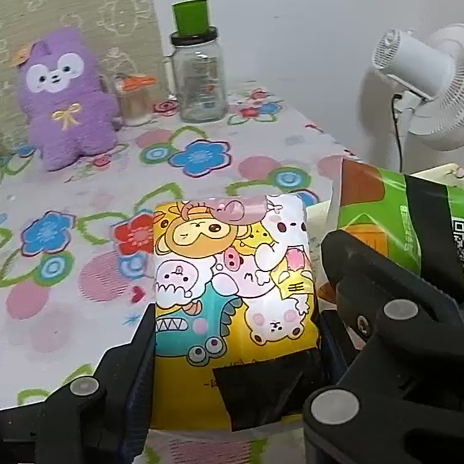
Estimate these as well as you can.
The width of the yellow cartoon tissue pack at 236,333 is 45 mm.
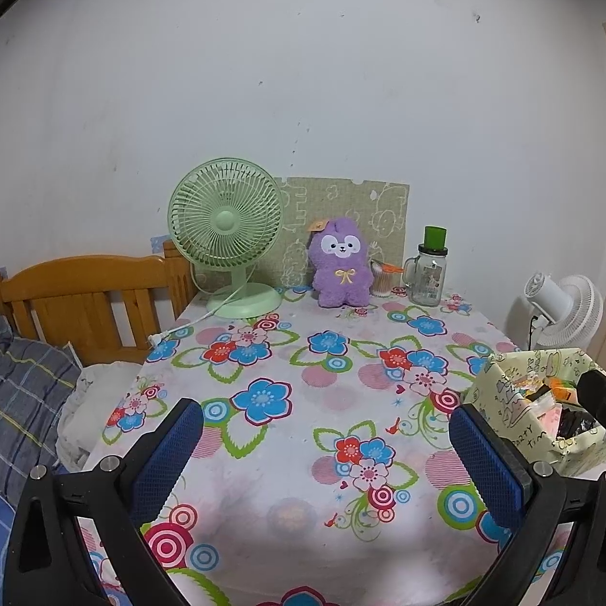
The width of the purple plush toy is 123 mm.
